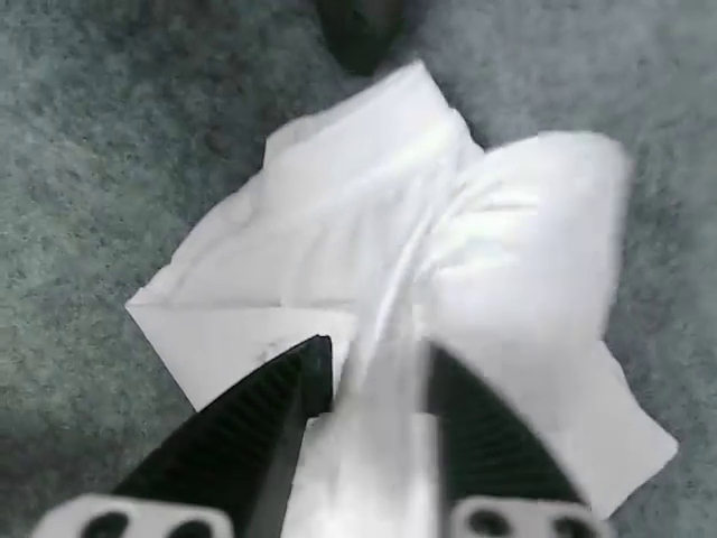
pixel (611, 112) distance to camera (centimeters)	18.2
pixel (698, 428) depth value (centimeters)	21.0
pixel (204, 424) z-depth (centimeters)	9.5
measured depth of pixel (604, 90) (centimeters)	18.0
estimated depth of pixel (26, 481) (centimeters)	19.6
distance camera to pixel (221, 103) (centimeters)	17.3
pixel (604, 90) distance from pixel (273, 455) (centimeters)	16.6
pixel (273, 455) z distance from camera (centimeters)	9.1
